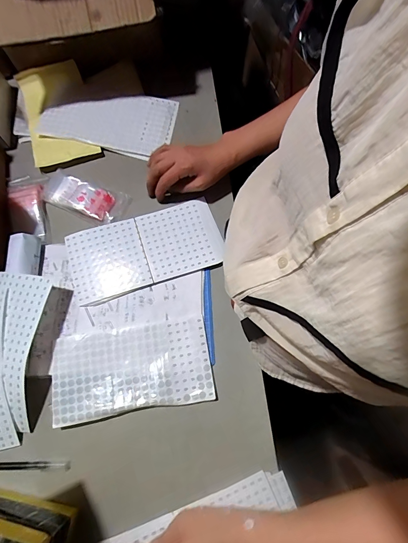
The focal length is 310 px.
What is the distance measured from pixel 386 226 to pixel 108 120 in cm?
56.3

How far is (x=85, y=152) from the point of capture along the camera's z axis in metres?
0.576

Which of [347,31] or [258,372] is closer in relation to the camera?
[347,31]

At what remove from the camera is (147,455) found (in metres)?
0.441

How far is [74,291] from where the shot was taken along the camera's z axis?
502 mm

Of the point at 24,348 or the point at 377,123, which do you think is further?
the point at 24,348

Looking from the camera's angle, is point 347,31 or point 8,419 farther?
point 8,419

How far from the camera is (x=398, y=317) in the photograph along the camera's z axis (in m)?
0.184

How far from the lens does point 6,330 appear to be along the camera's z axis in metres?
0.446

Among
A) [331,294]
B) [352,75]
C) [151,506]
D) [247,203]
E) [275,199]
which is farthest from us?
[151,506]

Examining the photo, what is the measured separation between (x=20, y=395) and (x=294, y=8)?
887 mm

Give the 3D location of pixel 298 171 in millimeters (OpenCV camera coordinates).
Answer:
(75, -79, 247)

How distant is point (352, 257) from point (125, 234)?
15.58 inches

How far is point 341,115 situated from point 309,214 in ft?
0.234

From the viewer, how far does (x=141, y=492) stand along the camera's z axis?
42.3 centimetres

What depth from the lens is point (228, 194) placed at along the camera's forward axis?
0.559 m

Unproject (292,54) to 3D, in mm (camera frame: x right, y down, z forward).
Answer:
(200, -493, 706)

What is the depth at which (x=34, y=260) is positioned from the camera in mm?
494

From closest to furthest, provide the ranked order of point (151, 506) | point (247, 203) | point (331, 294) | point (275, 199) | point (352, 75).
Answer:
1. point (352, 75)
2. point (331, 294)
3. point (275, 199)
4. point (247, 203)
5. point (151, 506)

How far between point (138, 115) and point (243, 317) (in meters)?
0.438

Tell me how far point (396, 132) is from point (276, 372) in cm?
35.0

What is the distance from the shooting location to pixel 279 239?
0.302 meters

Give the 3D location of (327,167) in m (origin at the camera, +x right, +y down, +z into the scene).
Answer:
(0.088, -0.074, 0.223)
